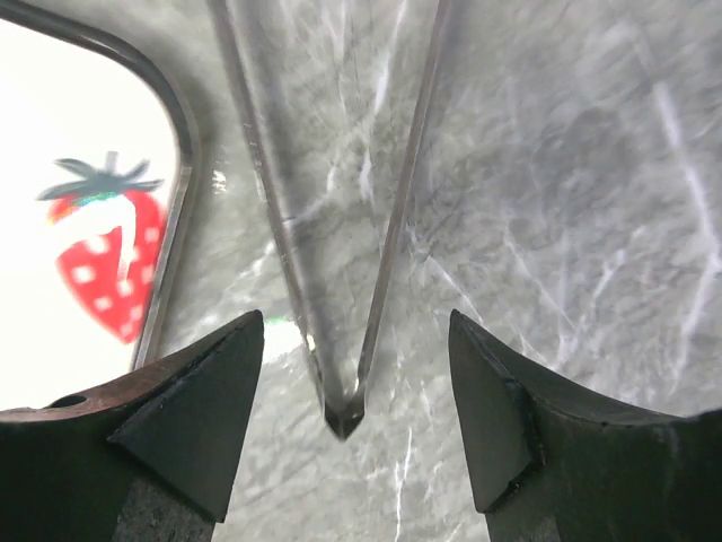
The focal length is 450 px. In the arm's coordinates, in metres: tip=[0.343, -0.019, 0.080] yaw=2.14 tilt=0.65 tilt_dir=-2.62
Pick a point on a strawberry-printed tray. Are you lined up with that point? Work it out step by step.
Strawberry-printed tray: at (91, 158)
Where the gripper would land if lowered straight down: (355, 275)
Error right in the image ≈ -0.114 m
Error up in the image ≈ 0.056 m
Image right, in the arm's axes = (cos(yaw), sin(yaw)) = (cos(2.14), sin(2.14)) = (-0.539, 0.842)
Image up, in the arm's axes = (-sin(yaw), cos(yaw)) = (-0.842, -0.539)
Move = error right × image right + error up × image up = -0.114 × (-0.539, 0.842) + 0.056 × (-0.842, -0.539) = (0.014, -0.126) m
Goal = tip + move = (0.343, -0.019) + (0.014, -0.126) = (0.357, -0.145) m
Distance to move = √(0.014² + (-0.126)²) = 0.127 m
Lined up (within 0.02 m)? 0.127 ≥ 0.02, so no
